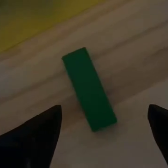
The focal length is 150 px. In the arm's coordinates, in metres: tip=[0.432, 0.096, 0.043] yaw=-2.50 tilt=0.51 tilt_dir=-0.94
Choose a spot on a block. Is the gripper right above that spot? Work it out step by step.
Block: at (89, 88)
Spot straight below the gripper: (102, 111)
Offset right in the picture ≈ -0.012 m
Offset up in the picture ≈ 0.021 m
Picture right, in the arm's axes = (cos(yaw), sin(yaw)) = (cos(-2.50), sin(-2.50)) = (-0.801, -0.598)
Picture up, in the arm's axes = (-sin(yaw), cos(yaw)) = (0.598, -0.801)
Move = offset right × picture right + offset up × picture up = -0.012 × (-0.801, -0.598) + 0.021 × (0.598, -0.801) = (0.022, -0.010) m
Goal = tip + move = (0.432, 0.096) + (0.022, -0.010) = (0.454, 0.086) m
Distance to move = √(0.022² + (-0.010)²) = 0.024 m
Lined up (within 0.02 m)? 0.024 ≥ 0.02, so no
